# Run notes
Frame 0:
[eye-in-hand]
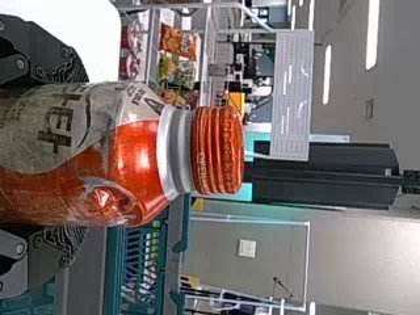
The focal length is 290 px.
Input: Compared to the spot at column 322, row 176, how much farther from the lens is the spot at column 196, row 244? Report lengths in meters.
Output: 0.89 metres
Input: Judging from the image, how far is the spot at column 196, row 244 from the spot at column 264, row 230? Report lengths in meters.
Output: 0.57 metres
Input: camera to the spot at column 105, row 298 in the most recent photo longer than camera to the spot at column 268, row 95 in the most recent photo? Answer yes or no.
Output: No
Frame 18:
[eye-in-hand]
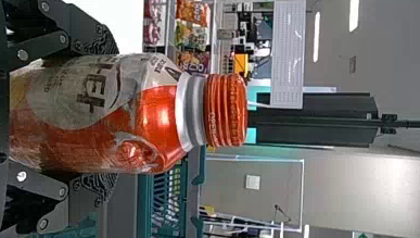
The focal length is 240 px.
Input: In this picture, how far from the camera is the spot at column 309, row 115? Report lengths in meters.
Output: 1.44 metres
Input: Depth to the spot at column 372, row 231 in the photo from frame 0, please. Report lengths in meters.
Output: 2.12 metres
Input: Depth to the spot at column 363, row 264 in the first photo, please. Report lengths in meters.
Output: 2.12 metres
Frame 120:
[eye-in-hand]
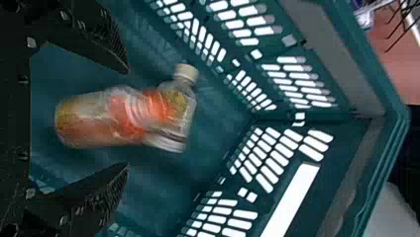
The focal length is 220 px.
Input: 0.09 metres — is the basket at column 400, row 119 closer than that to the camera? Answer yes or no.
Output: No
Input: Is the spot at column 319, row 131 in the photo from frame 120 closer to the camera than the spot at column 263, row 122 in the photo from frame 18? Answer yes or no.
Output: Yes
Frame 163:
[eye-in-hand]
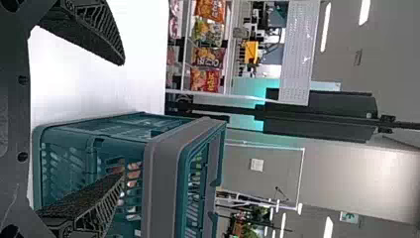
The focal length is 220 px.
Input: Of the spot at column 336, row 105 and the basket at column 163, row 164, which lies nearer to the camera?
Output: The basket at column 163, row 164
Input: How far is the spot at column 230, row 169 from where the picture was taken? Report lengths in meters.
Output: 2.40 metres
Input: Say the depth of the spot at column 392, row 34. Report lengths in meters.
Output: 2.86 metres
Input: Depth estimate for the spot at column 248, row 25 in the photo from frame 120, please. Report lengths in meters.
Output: 0.24 metres
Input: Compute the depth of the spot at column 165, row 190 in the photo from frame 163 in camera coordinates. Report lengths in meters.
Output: 0.27 metres
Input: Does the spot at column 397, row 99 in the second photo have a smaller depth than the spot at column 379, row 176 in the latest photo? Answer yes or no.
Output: No
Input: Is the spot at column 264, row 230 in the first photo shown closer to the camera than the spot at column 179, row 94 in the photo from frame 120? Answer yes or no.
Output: No
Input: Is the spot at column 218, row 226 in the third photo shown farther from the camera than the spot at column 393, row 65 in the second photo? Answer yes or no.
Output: No
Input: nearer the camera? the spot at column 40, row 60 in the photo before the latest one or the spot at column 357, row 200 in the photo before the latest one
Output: The spot at column 357, row 200 in the photo before the latest one
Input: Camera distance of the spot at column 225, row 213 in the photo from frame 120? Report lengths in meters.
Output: 0.31 metres
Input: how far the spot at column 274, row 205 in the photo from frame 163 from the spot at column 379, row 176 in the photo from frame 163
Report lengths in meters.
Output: 1.03 metres
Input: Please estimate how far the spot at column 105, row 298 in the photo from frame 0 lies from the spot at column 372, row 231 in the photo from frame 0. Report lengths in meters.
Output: 2.29 metres
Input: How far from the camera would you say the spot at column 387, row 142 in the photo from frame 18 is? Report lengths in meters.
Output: 2.61 metres
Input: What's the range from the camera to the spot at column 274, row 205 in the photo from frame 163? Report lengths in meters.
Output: 2.09 metres
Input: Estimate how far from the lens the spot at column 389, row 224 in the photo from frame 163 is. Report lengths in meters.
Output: 2.52 metres
